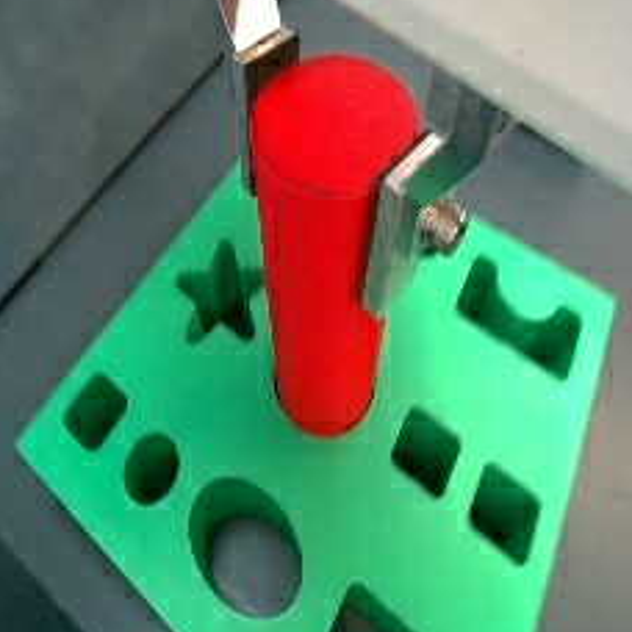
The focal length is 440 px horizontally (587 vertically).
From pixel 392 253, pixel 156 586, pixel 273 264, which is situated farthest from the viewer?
pixel 156 586

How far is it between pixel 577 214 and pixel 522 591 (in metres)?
0.244

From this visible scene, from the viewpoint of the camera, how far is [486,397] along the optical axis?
8.74 inches

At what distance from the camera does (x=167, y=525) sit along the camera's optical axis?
192 mm

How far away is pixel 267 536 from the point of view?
237 mm

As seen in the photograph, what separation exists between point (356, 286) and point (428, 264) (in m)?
0.123

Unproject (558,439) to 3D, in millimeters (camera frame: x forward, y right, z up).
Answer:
(214, 117, -45)

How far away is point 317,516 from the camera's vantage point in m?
0.196

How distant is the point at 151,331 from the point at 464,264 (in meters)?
0.180

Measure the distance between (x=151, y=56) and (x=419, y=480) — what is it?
0.328 m

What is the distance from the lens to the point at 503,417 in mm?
218

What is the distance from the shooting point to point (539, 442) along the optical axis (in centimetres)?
21.3

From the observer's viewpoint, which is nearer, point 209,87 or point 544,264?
point 544,264

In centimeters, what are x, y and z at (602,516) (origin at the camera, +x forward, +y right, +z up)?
(24.9, 16.0, -8.4)

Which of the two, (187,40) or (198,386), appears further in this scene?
(187,40)

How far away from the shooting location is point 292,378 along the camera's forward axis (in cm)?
18.5

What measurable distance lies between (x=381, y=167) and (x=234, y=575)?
7.16 inches

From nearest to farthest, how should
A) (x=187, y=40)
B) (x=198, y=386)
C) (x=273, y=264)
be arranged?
(x=273, y=264) < (x=198, y=386) < (x=187, y=40)

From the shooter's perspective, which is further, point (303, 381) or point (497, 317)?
point (497, 317)

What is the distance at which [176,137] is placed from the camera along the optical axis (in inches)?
14.59

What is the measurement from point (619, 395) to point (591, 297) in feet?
0.214

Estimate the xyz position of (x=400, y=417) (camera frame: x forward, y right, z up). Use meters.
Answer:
(0.217, 0.041, -0.037)

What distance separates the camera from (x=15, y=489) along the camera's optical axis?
0.244 metres
